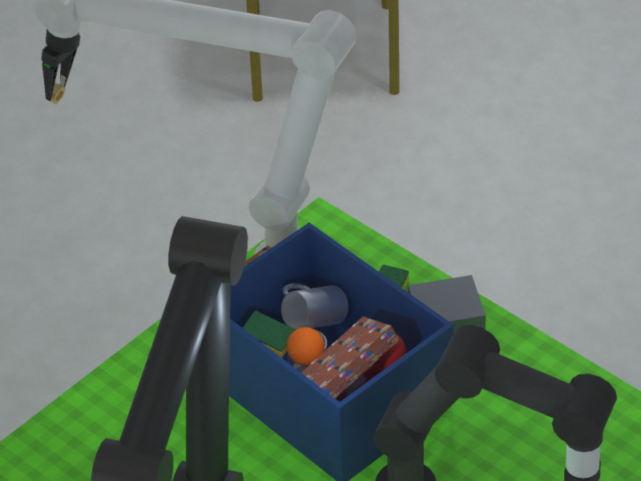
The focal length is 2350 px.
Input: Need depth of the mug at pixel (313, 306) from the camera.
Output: 4.58 metres.
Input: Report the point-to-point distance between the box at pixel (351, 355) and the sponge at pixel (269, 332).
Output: 0.21 metres.
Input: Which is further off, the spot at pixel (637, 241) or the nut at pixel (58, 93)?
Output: The spot at pixel (637, 241).
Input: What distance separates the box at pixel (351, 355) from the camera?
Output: 4.42 metres.
